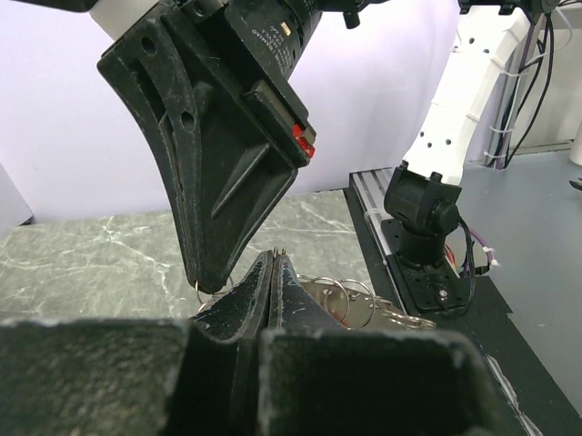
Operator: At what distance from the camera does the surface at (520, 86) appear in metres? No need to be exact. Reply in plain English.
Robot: Depth: 0.65 m.
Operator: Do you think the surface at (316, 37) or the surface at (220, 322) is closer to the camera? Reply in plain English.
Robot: Should be the surface at (220, 322).
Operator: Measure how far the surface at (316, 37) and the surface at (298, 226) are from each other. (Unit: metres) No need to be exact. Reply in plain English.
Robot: Estimated: 0.33 m.
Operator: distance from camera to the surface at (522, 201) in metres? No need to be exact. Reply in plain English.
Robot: About 0.63 m from the camera.
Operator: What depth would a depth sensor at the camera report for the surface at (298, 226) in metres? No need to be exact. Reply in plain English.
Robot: That's 0.64 m.
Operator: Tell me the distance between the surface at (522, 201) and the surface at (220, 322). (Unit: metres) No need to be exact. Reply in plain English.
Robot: 0.70 m or so.
